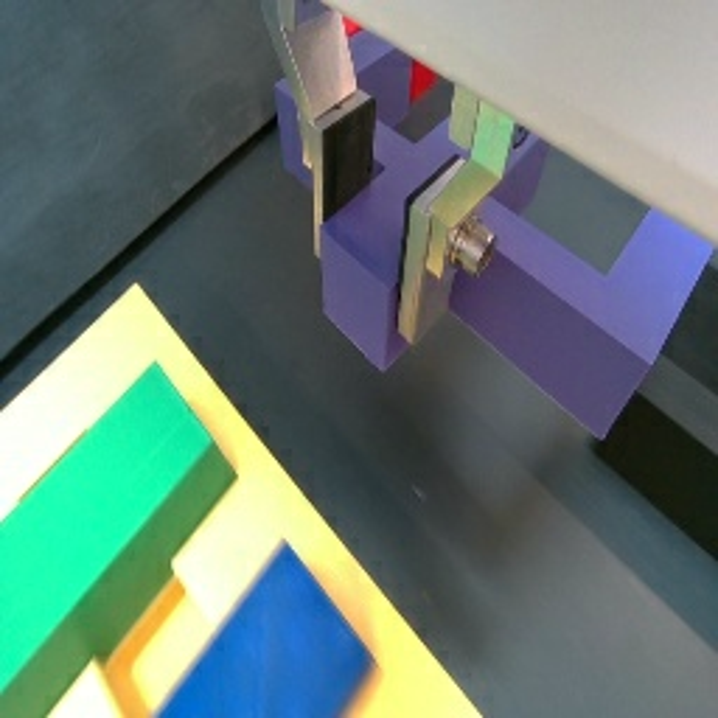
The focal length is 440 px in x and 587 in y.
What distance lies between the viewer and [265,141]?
1.104 ft

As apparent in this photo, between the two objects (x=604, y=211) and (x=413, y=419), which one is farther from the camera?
(x=604, y=211)

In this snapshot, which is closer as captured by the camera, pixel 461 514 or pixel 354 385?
pixel 461 514

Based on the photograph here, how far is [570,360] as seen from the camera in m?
0.142

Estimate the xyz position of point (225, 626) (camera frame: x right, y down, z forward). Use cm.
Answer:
(-3.6, 5.7, 12.6)

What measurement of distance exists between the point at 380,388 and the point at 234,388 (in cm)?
8.3

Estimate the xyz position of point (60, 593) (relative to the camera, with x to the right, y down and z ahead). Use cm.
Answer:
(-8.9, 5.3, 13.3)

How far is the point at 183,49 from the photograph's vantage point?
11.75 inches

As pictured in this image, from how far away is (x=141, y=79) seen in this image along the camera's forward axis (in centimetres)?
28.7

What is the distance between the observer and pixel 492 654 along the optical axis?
0.622ft

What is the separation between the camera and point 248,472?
0.173 m

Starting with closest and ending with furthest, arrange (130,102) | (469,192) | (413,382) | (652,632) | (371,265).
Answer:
(469,192) < (371,265) < (652,632) < (413,382) < (130,102)

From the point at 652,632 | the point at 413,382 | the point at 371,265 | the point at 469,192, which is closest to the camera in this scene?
the point at 469,192

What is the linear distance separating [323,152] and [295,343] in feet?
0.430

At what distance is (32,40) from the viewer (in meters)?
0.257

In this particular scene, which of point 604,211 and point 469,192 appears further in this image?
point 604,211

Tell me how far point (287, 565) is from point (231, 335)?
15.7 cm

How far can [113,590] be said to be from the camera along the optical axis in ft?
0.468

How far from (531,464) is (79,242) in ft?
0.935

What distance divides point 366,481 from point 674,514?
145 millimetres

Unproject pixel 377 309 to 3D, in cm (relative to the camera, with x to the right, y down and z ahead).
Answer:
(0.9, -1.3, 14.6)

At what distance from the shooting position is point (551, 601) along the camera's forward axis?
0.196 metres

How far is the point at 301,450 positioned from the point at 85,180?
0.190 meters
